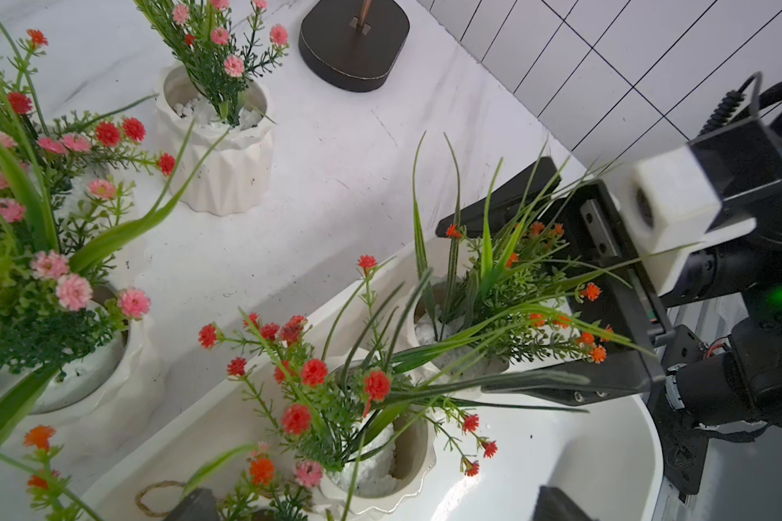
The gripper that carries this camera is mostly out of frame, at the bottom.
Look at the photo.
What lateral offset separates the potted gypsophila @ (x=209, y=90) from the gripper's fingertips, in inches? About 4.2 inches to the left.
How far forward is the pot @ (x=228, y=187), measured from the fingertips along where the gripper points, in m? It's 0.242 metres.
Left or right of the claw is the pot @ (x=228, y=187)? left
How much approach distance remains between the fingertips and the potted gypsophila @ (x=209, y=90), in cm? 22.8 centimetres in the pointing direction.
